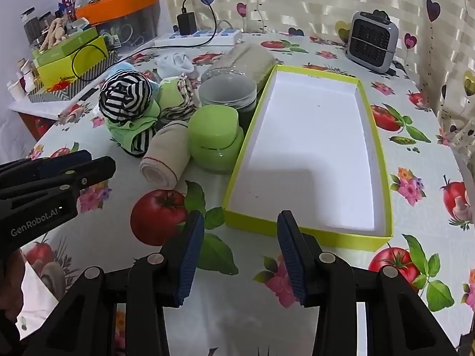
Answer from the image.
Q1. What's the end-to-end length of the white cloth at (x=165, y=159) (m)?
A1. 0.079 m

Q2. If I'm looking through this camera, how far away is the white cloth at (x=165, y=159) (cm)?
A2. 20.6 cm

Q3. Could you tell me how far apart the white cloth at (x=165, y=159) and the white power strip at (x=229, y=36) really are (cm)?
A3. 44.2 cm

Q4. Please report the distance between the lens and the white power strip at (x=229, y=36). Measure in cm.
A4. 50.3 cm

